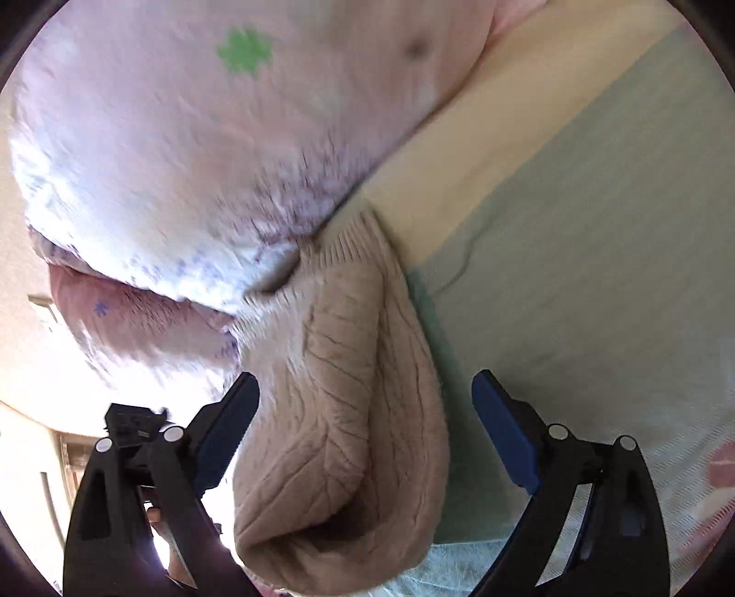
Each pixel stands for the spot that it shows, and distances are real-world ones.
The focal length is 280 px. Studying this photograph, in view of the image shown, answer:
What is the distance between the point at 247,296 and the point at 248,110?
0.654 ft

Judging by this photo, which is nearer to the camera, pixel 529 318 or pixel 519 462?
pixel 519 462

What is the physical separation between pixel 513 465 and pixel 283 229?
0.666ft

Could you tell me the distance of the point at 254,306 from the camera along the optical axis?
10.84 inches

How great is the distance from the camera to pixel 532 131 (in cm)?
9.1

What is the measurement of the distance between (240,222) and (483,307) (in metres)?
0.166

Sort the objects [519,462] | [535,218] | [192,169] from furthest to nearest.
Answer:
[192,169] → [535,218] → [519,462]

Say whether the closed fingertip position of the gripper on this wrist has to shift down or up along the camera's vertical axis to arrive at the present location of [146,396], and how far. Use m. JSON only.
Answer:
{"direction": "down", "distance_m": 0.121}

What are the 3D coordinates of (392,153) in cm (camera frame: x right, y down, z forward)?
(1.7, -9.6, 16.6)

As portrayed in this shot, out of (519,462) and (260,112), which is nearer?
(519,462)

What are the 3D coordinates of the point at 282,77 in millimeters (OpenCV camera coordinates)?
(-42, -111, 104)

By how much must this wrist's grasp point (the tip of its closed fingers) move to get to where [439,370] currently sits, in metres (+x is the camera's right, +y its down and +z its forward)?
(0.035, -0.002, 0.005)

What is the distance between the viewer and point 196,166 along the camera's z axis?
0.427 feet

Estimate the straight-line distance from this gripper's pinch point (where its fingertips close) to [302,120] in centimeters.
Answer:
14.0

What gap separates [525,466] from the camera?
0.062 metres

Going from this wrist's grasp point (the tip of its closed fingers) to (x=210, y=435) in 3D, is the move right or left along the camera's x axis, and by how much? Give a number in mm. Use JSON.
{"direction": "left", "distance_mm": 49}

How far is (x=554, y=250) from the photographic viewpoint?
0.292 ft

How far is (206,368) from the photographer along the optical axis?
358 millimetres

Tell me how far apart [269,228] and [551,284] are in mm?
184

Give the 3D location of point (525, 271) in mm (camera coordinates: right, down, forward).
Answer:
(64, -12, 101)

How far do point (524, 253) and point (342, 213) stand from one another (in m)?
0.135

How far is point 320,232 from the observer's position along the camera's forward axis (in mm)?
220

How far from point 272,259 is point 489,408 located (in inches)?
8.10

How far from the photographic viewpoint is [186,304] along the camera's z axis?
0.323m

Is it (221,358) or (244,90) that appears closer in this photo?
(244,90)

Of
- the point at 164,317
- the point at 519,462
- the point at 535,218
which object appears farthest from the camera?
the point at 164,317

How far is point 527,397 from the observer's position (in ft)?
0.306
